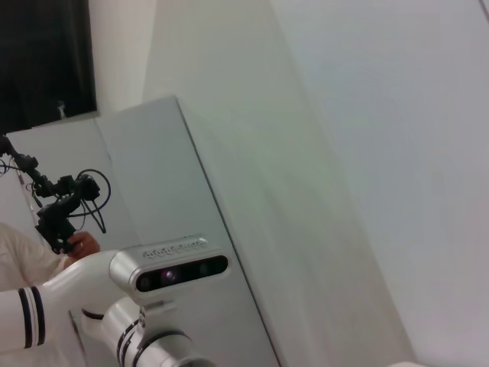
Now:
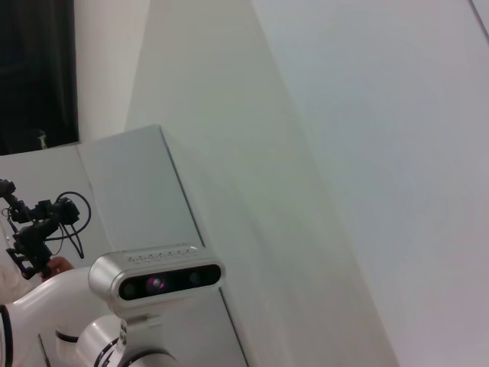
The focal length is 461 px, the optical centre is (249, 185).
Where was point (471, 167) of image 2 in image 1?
[478, 149]
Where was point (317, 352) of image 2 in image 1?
[330, 319]
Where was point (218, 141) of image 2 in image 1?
[233, 114]
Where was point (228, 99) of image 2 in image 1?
[241, 74]
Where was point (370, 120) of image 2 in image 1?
[381, 100]
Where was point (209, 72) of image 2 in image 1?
[223, 45]
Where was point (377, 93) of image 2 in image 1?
[387, 74]
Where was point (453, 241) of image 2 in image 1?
[460, 219]
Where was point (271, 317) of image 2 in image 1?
[286, 286]
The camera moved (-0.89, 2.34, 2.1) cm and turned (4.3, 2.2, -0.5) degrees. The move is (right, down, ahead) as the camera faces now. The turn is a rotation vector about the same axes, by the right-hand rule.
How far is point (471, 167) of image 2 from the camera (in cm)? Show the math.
Same point in image 1: (478, 149)
Lens distortion: small
With the camera's turn undone = (478, 149) rotated by (-4.3, -2.2, 0.5) degrees = (456, 186)
Parallax in y = 186 - 167 = 19 px
Pixels from centre = 186 - 185 = 1 px
Depth = (focal length * move down - pixels from centre * move ahead) / parallax = (461 * 2.34 - 1 * 2.1) / 19 = (1078.74 - 2.1) / 19 = 1076.64 / 19 = 56.7 cm
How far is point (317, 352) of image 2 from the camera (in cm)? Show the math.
Same point in image 1: (330, 319)
Lens distortion: small
With the camera's turn undone = (330, 319) rotated by (-4.3, -2.2, 0.5) degrees = (312, 357)
Parallax in x = 312 - 317 = -5 px, too small to triangulate
Depth ≈ 114.1 cm
